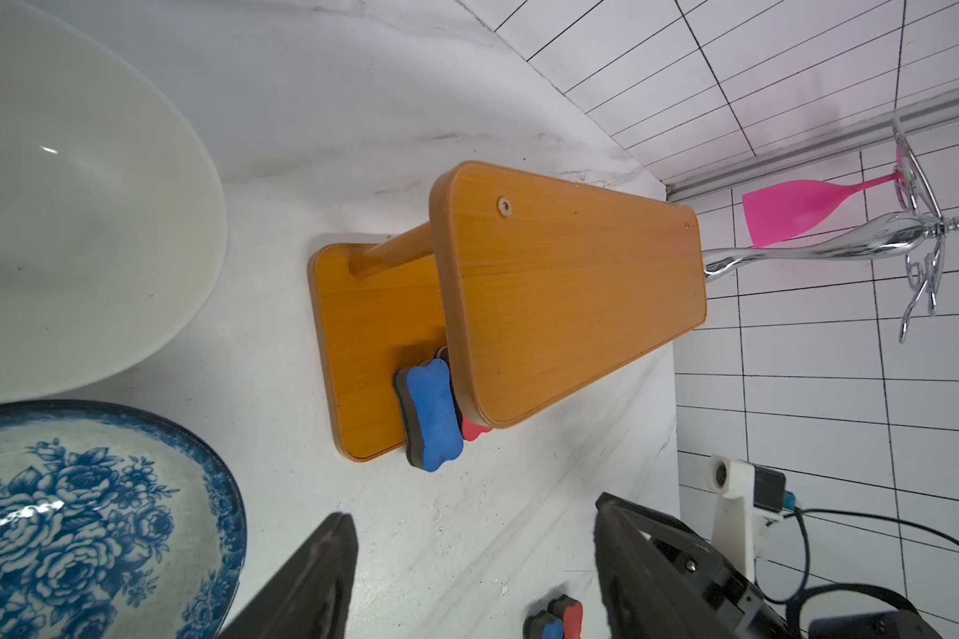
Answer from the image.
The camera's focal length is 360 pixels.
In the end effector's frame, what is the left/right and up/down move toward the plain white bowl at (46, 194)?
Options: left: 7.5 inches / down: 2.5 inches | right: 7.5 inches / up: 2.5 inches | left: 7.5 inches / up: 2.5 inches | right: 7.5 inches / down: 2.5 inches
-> left: 7.5 inches / up: 2.5 inches
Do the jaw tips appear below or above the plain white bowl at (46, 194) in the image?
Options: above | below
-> below
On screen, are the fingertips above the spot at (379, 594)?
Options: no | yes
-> yes
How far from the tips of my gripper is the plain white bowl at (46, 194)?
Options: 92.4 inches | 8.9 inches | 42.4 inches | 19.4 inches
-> 8.9 inches
